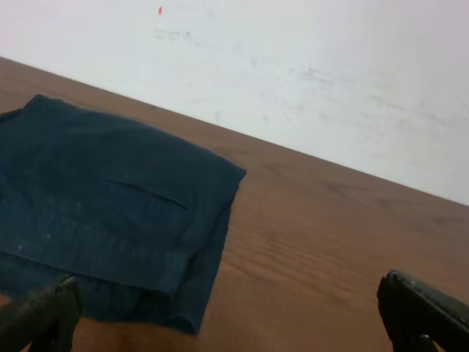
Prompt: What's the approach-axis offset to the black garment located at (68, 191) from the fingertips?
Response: 17.6 cm

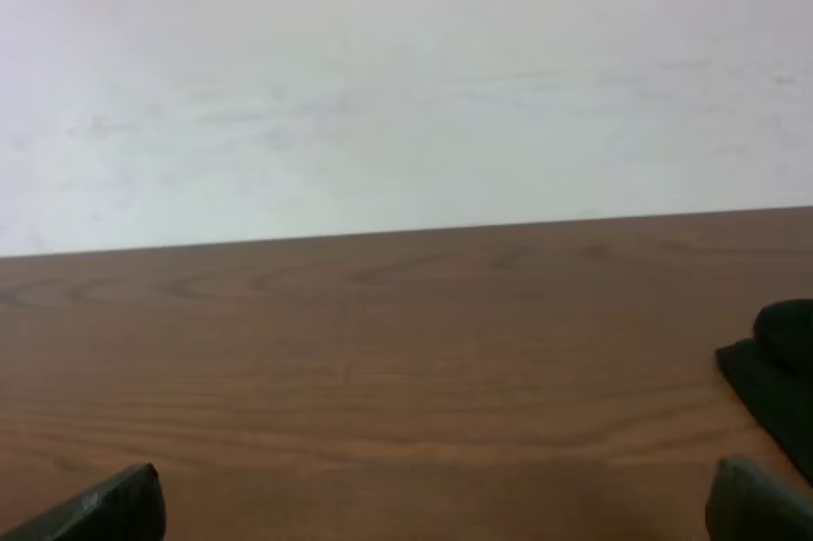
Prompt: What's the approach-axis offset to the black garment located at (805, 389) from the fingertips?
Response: 20.6 cm

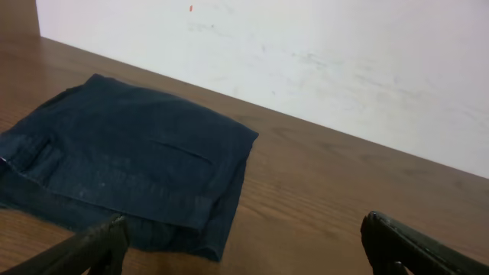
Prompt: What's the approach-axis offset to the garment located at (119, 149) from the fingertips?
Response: 17.6 cm

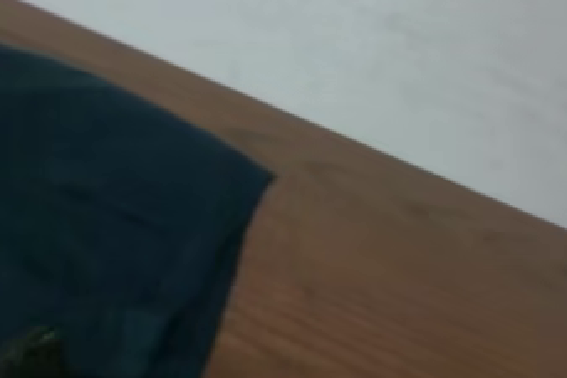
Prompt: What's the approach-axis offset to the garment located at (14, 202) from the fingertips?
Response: 17.1 cm

